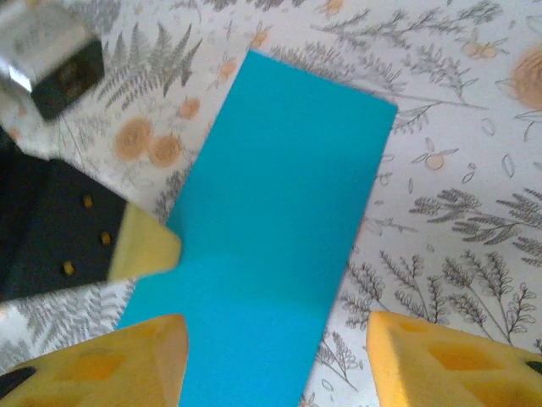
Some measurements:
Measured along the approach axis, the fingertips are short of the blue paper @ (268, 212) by 9.6cm.
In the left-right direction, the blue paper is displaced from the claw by 0.3cm to the left.
